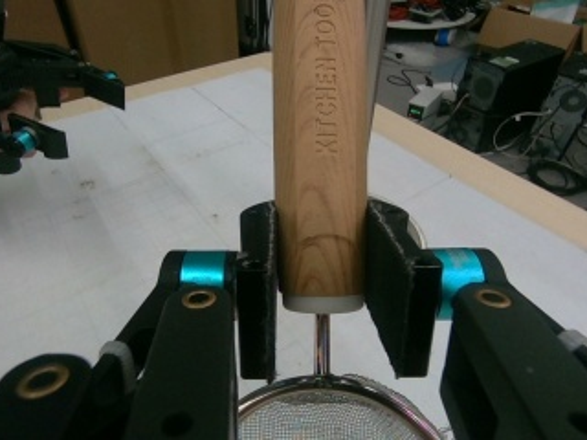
> Need the farther of the spot at (8, 204) and the spot at (186, 81) from the camera. Tell me briefly.
The more distant is the spot at (186, 81).
> How far into the scene is the spot at (30, 81), counting from the camera? Tell me briefly.
Depth: 30.9 centimeters.
> The spot at (83, 112) — depth? Tell me briefly.
About 58.3 centimeters from the camera.
> does the spot at (487, 63) exceed 90 centimeters in distance from the camera
Yep
> How far from the spot at (409, 182) is the spot at (360, 193)? Tell me briefly.
About 36.1 centimeters apart.
> the depth at the spot at (360, 193)? Tell me briefly.
I'd say 9.6 centimeters.
> For the log: distance between the spot at (83, 112) and the spot at (487, 63)? Tell me briefly.
Approximately 146.1 centimeters.
> Estimate the camera's range to the spot at (409, 182). Tell me briefly.
43.7 centimeters, roughly.
